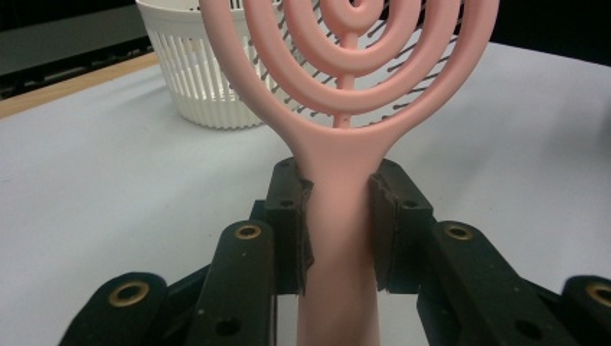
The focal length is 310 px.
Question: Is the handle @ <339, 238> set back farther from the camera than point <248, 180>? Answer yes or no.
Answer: No

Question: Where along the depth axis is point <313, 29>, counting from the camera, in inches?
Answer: 2.5 in

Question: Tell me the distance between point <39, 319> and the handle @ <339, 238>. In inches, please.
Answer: 6.7 in

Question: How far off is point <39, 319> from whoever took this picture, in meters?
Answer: 0.159 m

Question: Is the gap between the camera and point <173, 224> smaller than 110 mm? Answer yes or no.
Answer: No

